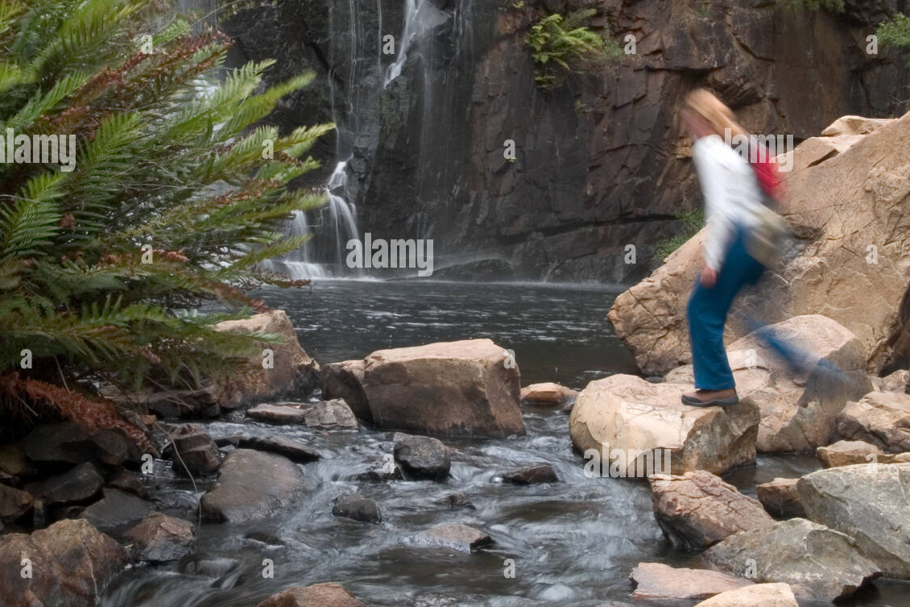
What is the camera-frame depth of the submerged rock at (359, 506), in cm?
581.6
